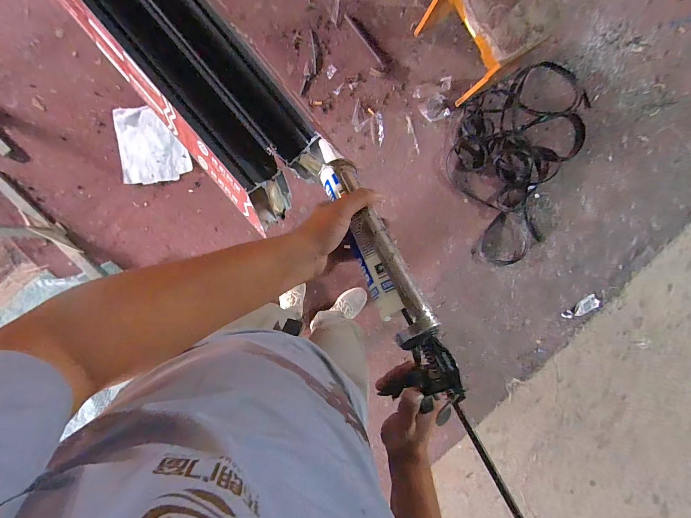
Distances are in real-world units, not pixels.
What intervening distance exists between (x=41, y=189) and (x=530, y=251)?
80.77 inches

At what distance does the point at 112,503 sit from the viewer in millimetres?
148

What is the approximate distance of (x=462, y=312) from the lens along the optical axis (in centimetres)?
144.7

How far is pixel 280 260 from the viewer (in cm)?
34.3

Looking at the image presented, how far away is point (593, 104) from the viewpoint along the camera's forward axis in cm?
145.0

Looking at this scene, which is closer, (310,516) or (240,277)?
(310,516)

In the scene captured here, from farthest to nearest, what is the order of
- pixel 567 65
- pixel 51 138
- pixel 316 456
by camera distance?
pixel 567 65
pixel 51 138
pixel 316 456

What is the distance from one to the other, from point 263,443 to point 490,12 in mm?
1341

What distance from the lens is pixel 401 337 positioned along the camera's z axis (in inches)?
13.18

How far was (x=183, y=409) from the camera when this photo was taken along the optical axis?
9.31 inches

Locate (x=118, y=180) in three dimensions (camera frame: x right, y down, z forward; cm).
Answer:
(-91.5, -31.6, 126.6)

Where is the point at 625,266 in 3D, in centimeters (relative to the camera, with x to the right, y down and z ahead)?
(131.6, 3.3, 147.8)

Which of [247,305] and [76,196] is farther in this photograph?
[76,196]

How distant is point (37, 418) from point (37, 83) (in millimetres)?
1679

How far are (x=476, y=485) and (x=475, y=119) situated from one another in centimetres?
168.7

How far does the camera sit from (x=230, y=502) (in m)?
0.170

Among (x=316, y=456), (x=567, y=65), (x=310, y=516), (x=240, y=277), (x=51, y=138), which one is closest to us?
(x=310, y=516)

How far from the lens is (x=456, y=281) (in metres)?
1.436

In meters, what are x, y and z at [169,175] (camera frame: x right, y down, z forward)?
(-0.726, -0.347, 1.298)

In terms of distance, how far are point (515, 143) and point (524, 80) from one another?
27.3cm

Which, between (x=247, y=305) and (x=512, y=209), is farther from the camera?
(x=512, y=209)

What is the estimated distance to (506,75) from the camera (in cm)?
137.2

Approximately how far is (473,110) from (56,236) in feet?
5.929
